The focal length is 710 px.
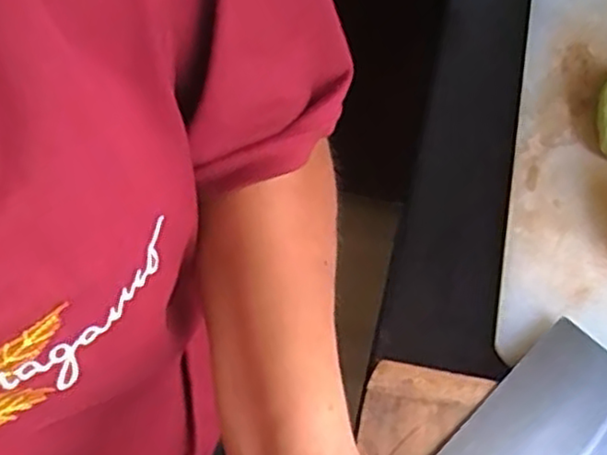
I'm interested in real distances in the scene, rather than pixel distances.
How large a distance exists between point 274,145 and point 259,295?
2.70 inches

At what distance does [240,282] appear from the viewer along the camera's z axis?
0.319 meters

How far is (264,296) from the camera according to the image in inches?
12.17

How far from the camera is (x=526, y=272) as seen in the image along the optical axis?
62.4 cm

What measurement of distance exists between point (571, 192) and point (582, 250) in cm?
6.2

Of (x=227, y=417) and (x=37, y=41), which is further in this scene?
(x=227, y=417)

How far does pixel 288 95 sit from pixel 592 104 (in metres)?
0.465

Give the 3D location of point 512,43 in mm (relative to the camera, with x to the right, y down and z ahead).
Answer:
(239, -211, 803)

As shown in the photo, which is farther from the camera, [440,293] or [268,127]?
[440,293]

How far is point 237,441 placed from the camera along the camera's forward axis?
293 millimetres

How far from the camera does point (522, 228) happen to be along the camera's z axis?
643 millimetres

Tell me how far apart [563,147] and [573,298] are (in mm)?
163

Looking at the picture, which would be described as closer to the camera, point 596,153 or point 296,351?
point 296,351

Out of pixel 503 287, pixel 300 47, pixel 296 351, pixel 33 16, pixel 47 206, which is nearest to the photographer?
pixel 33 16

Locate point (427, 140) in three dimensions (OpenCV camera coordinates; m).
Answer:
(0.136, -0.095, 0.771)

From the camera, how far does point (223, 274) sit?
32.8cm

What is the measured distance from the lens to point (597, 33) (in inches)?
30.33

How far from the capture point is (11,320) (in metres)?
0.236

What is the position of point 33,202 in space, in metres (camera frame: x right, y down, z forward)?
(-0.079, -0.007, 0.223)

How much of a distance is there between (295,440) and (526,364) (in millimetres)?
358

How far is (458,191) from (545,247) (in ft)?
0.391

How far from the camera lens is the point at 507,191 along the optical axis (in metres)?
0.682

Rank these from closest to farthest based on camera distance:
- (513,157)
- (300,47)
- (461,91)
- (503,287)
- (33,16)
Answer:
(33,16) → (300,47) → (503,287) → (513,157) → (461,91)
